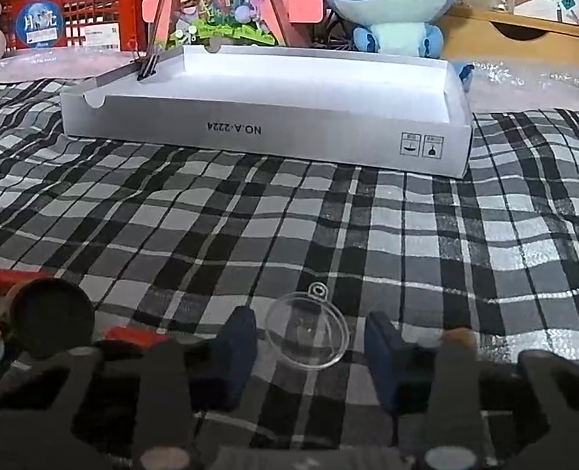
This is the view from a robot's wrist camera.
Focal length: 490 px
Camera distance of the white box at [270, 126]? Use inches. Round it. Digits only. 12
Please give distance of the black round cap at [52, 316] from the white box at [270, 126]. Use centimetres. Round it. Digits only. 19
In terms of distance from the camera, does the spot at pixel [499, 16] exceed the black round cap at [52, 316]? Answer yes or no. yes
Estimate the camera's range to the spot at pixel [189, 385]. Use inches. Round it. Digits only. 3
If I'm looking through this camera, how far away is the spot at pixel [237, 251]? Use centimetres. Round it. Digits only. 23
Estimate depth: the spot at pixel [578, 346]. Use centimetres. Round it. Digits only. 17
